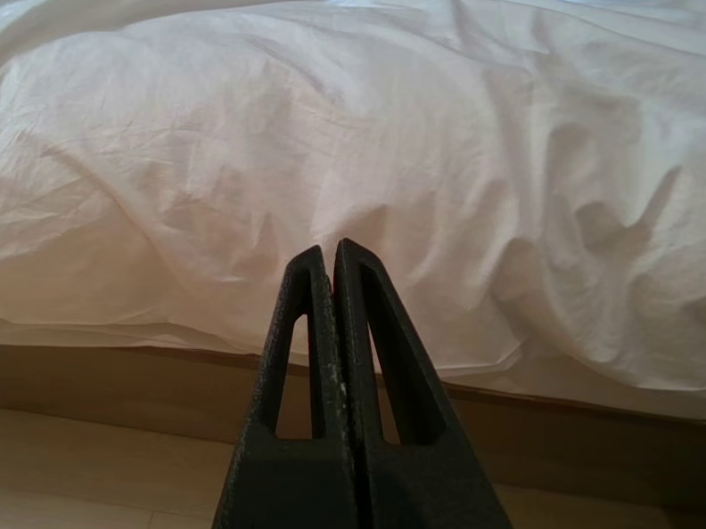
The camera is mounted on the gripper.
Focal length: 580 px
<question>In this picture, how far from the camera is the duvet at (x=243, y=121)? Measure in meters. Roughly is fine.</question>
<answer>The camera is 0.52 meters from the duvet at (x=243, y=121).</answer>
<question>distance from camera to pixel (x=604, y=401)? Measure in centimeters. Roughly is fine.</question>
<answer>It's roughly 67 centimeters from the lens.</answer>
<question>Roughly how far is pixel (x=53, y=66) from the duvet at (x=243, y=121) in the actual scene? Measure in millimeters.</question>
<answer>It's about 190 millimeters.</answer>
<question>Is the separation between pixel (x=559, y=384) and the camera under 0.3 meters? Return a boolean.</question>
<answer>false</answer>
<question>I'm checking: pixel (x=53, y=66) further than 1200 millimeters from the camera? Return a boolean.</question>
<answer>false</answer>
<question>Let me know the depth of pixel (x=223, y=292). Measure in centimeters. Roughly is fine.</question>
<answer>It's roughly 53 centimeters from the lens.</answer>
